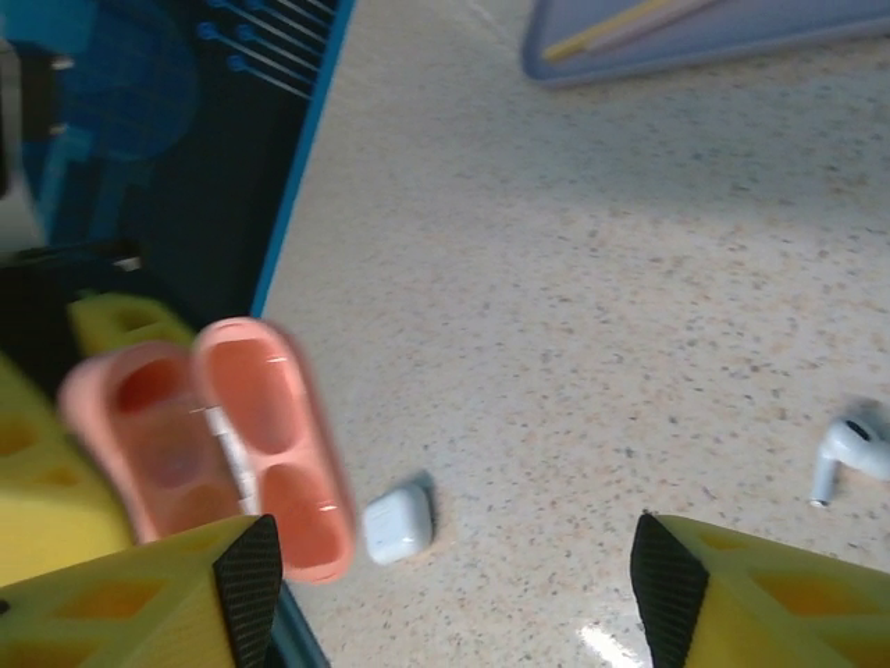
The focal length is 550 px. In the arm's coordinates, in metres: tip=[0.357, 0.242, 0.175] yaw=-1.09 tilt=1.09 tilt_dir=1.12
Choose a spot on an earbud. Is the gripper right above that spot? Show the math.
Earbud: at (851, 444)
Going straight down, the gripper lands at: (801, 531)
Offset right in the picture ≈ 0.025 m
Offset up in the picture ≈ 0.028 m
Picture right, in the arm's axes = (cos(yaw), sin(yaw)) = (cos(-1.09), sin(-1.09)) = (0.462, -0.887)
Picture up, in the arm's axes = (-sin(yaw), cos(yaw)) = (0.887, 0.462)
Move = offset right × picture right + offset up × picture up = 0.025 × (0.462, -0.887) + 0.028 × (0.887, 0.462) = (0.036, -0.009) m
Goal = tip + move = (0.357, 0.242) + (0.036, -0.009) = (0.393, 0.233) m
Length of the move = √(0.036² + (-0.009)²) = 0.037 m
Lined up (within 0.02 m)? 0.037 ≥ 0.02, so no
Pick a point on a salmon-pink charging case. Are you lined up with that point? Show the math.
Salmon-pink charging case: at (136, 402)
Going straight down, the gripper lands at: (801, 531)
Offset right in the picture ≈ -0.044 m
Offset up in the picture ≈ 0.026 m
Picture right, in the arm's axes = (cos(yaw), sin(yaw)) = (cos(-1.09), sin(-1.09)) = (0.462, -0.887)
Picture up, in the arm's axes = (-sin(yaw), cos(yaw)) = (0.887, 0.462)
Move = offset right × picture right + offset up × picture up = -0.044 × (0.462, -0.887) + 0.026 × (0.887, 0.462) = (0.003, 0.051) m
Goal = tip + move = (0.357, 0.242) + (0.003, 0.051) = (0.360, 0.293) m
Length of the move = √(0.003² + 0.051²) = 0.051 m
Lined up (within 0.02 m)? 0.051 ≥ 0.02, so no
